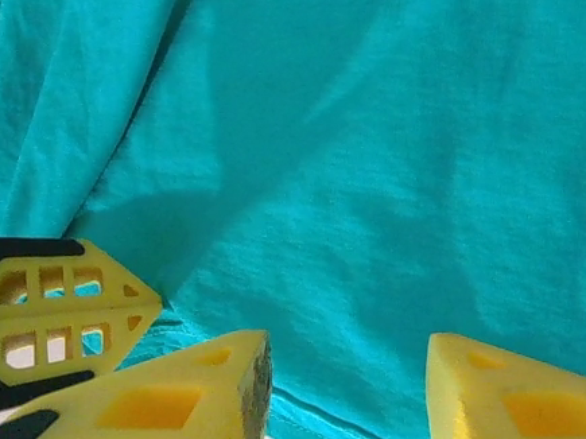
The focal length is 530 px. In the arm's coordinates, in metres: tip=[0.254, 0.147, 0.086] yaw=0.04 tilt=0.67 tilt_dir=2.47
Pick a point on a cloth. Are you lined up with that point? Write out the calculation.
Cloth: at (373, 98)
Spot straight below the gripper: (472, 275)
Gap right in the image ≈ -0.033 m
Gap up in the image ≈ 0.051 m
Image right, in the arm's axes = (cos(yaw), sin(yaw)) = (cos(0.04), sin(0.04)) = (0.999, 0.040)
Image up, in the arm's axes = (-sin(yaw), cos(yaw)) = (-0.040, 0.999)
Move = gap right · image right + gap up · image up = -0.033 · (0.999, 0.040) + 0.051 · (-0.040, 0.999) = (-0.035, 0.050) m
New position = tip + move = (0.254, 0.147) + (-0.035, 0.050) = (0.219, 0.197) m
Length of the move = √((-0.035)² + 0.050²) = 0.061 m
Lined up (within 0.02 m)? 0.061 ≥ 0.02, so no
